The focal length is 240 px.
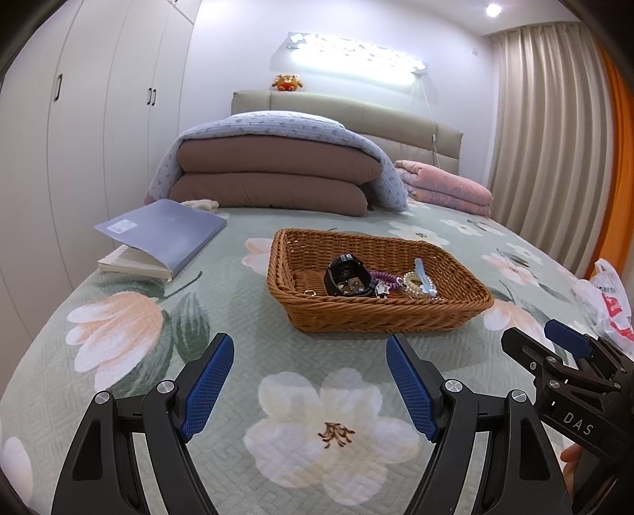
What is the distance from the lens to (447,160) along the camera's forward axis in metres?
1.667

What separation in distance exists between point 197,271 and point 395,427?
33.9 cm

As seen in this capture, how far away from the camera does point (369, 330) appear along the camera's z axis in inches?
10.66

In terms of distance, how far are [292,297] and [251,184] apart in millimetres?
542

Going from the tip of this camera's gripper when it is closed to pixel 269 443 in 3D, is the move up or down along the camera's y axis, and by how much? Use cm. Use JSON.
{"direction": "down", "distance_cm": 9.7}

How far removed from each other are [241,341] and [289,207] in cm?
53.8

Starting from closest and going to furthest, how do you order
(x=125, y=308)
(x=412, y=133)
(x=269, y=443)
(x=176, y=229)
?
(x=269, y=443) < (x=125, y=308) < (x=176, y=229) < (x=412, y=133)

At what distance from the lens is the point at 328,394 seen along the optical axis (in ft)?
0.656

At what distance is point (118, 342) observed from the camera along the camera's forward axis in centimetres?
20.3

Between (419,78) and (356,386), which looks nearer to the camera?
(356,386)

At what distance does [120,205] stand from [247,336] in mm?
1409

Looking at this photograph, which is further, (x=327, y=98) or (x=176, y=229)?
(x=327, y=98)

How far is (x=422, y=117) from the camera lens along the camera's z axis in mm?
1644

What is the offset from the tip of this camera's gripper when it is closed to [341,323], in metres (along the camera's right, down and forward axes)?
(0.031, 0.020, 0.121)

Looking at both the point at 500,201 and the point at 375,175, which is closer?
the point at 375,175

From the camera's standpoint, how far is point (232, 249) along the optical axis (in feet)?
1.424

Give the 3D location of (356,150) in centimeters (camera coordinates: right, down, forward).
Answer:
(13.7, -37.5, 68.8)

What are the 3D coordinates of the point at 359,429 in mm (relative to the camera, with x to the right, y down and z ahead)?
(39, 131, 170)

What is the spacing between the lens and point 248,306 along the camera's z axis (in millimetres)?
299

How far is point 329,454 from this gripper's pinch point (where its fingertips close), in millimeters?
107

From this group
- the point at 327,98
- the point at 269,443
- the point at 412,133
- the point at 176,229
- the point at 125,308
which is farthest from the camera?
the point at 412,133

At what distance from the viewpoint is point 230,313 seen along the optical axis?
280mm

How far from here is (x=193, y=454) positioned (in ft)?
0.424

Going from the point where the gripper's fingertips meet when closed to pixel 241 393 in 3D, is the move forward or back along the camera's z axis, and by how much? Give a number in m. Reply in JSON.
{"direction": "forward", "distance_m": 0.059}

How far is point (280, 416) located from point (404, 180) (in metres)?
1.530

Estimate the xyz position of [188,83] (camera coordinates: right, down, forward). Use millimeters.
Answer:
(-1032, -1566, 1389)

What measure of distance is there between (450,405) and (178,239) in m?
0.440
